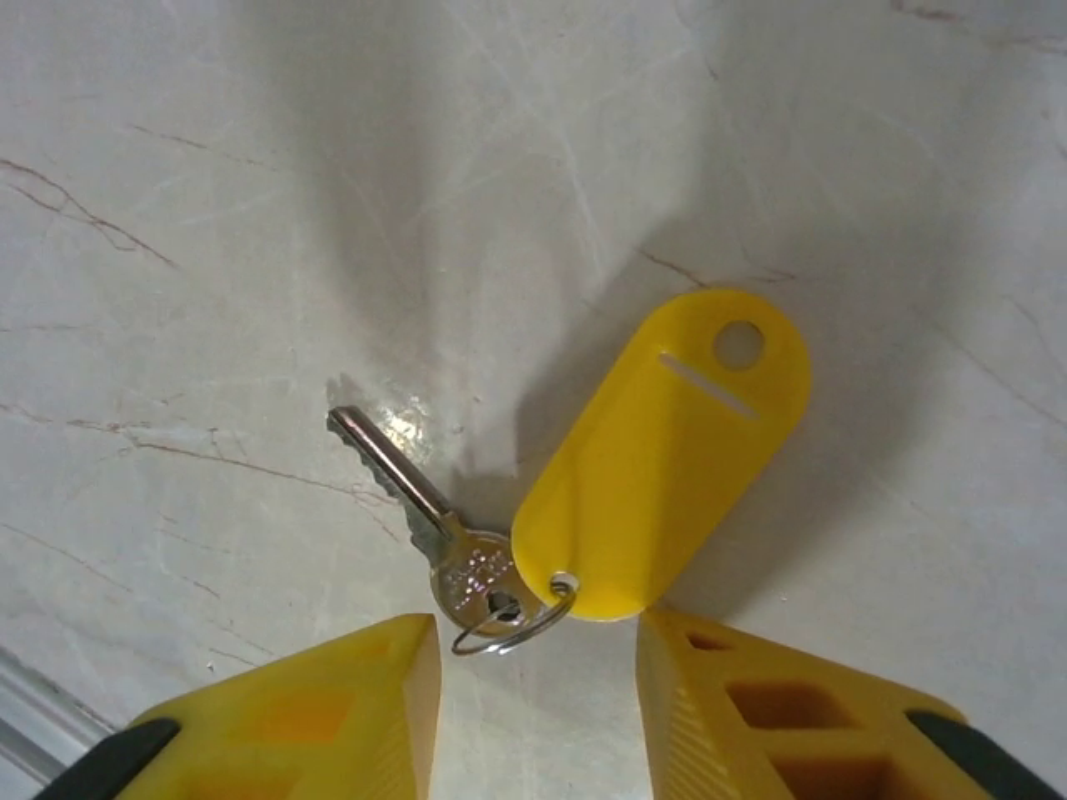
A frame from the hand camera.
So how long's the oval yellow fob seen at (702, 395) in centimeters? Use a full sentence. Physically, the oval yellow fob seen at (702, 395) is about 4 centimetres in length.
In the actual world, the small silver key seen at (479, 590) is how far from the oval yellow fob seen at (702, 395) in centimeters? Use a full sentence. distance from the small silver key seen at (479, 590) to the oval yellow fob seen at (702, 395) is roughly 4 centimetres
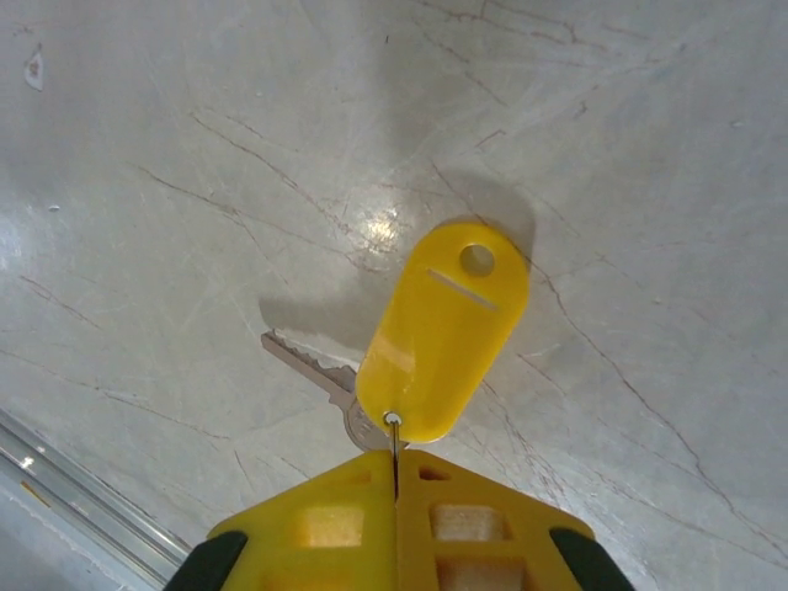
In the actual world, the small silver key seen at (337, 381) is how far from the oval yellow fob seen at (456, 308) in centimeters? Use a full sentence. distance from the small silver key seen at (337, 381) to the oval yellow fob seen at (456, 308) is roughly 4 centimetres
